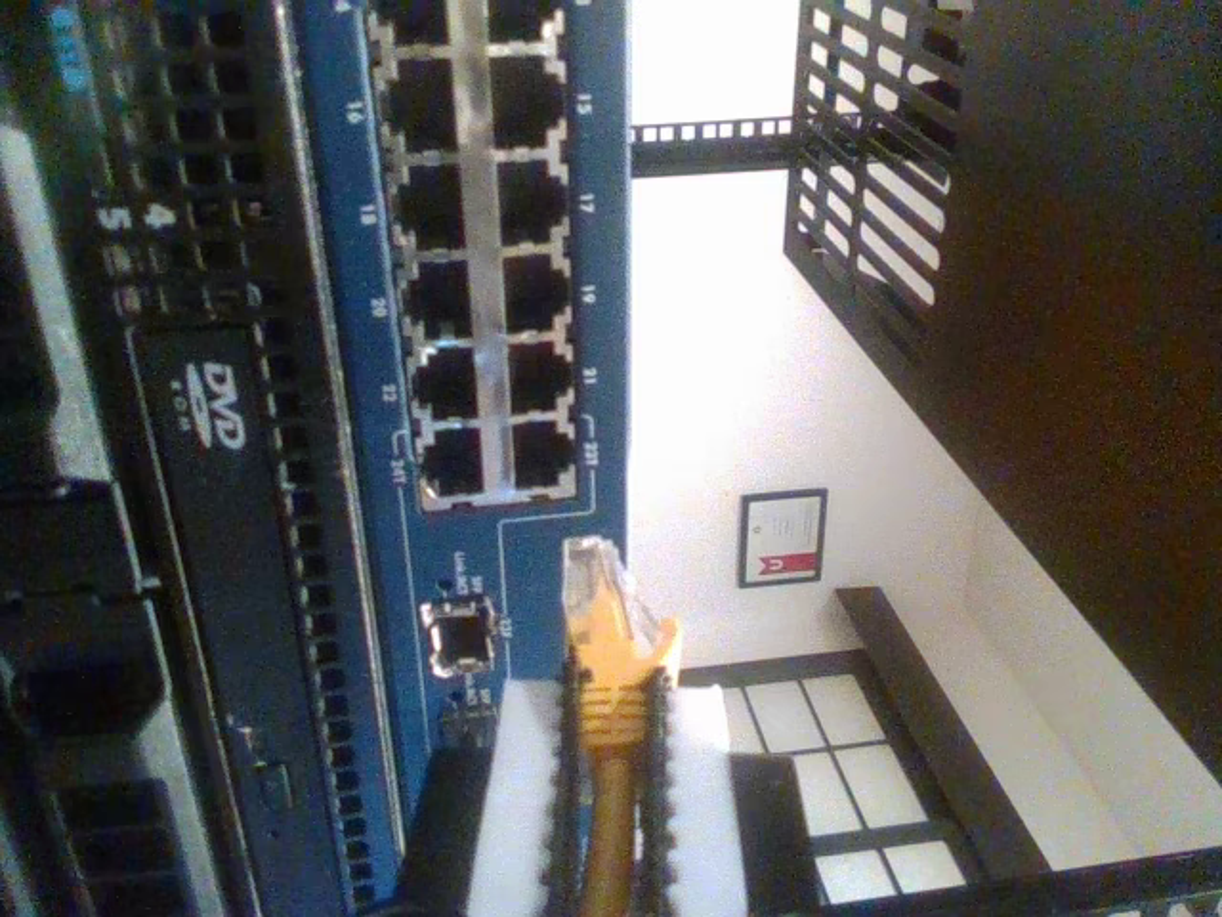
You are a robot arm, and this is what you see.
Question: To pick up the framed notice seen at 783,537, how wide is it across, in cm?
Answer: 26.2

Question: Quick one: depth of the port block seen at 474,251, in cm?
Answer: 16.9

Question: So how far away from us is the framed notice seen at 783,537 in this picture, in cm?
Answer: 352.4

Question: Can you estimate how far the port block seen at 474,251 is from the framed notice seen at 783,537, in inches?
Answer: 134.0

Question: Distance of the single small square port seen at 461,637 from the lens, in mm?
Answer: 202

